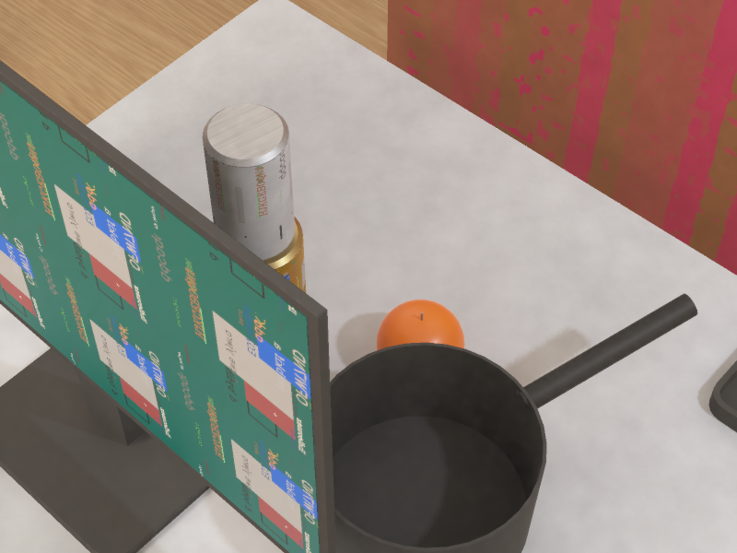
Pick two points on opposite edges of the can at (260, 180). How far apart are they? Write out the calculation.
Actual size ≈ 6.4 cm
Edge pixels: (208, 184), (291, 179)
Size in the image = √((291 − 208)² + (184 − 179)²) = 83 px
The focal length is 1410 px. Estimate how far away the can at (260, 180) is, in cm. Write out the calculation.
Depth = focal length × actual size ÷ size in the image = 1410 × 6.4 ÷ 83 = 108.7 cm
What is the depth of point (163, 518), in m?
1.241
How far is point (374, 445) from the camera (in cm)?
129.4
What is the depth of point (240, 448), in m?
1.035
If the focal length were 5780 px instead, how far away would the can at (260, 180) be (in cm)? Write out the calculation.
Depth = focal length × actual size ÷ size in the image = 5780 × 6.4 ÷ 83 = 445.7 cm
